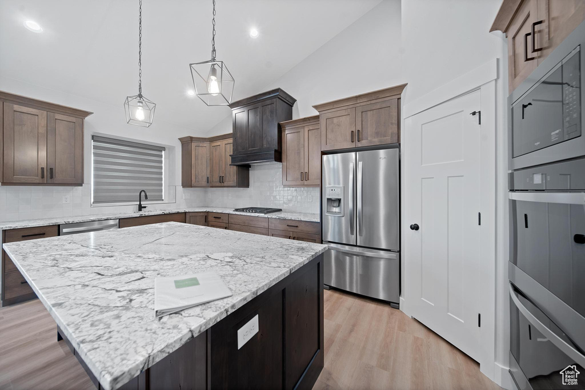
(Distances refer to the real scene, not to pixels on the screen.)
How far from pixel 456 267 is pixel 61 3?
436cm

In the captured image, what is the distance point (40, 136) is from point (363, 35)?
14.6ft

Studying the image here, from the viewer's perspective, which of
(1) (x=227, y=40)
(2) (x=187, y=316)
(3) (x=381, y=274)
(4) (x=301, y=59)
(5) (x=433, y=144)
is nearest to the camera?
(2) (x=187, y=316)

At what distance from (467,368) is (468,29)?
8.15ft

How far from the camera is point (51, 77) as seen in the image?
9.80ft

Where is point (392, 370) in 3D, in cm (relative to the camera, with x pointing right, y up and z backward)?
(71, -125, -164)

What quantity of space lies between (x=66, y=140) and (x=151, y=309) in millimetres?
3653

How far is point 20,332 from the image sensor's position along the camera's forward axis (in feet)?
6.75

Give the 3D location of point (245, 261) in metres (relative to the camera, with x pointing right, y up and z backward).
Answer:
(-0.25, -0.35, -1.21)

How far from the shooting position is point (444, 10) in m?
1.94

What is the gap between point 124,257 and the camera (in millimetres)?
1264

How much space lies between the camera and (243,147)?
406cm

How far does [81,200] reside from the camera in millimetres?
3527

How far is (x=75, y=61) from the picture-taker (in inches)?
114

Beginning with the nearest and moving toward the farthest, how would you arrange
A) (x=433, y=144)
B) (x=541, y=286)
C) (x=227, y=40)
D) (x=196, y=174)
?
(x=541, y=286) → (x=433, y=144) → (x=227, y=40) → (x=196, y=174)

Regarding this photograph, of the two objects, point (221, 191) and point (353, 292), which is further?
point (221, 191)

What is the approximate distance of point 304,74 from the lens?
389 centimetres

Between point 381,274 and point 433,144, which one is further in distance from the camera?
point 381,274

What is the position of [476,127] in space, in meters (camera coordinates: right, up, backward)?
(1.34, 0.49, -1.68)

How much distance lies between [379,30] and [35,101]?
4.48 m

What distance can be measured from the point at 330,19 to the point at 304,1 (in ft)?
1.63

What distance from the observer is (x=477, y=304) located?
5.51 ft

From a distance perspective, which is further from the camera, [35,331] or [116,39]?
[116,39]
